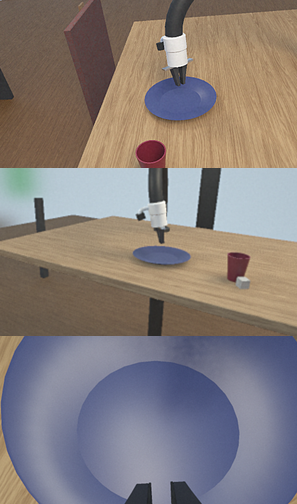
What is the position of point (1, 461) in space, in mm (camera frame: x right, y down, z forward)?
(-128, 36, 188)

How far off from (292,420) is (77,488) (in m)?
0.17

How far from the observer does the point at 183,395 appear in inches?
5.70

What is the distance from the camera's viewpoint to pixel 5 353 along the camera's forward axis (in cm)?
15.1

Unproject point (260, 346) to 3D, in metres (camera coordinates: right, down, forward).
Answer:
(0.066, -0.043, 0.117)

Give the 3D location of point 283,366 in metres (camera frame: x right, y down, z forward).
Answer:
(0.081, -0.032, 0.119)

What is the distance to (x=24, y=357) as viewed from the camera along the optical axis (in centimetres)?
13.1

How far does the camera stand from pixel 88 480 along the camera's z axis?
180 mm

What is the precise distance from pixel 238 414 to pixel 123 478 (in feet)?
0.35

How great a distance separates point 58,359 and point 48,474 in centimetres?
9.3

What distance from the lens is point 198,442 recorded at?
15.8 cm

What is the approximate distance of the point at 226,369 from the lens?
0.430 feet

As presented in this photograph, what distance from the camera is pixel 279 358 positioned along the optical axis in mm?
118

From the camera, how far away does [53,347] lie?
0.427ft

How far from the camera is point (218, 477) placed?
0.17 metres
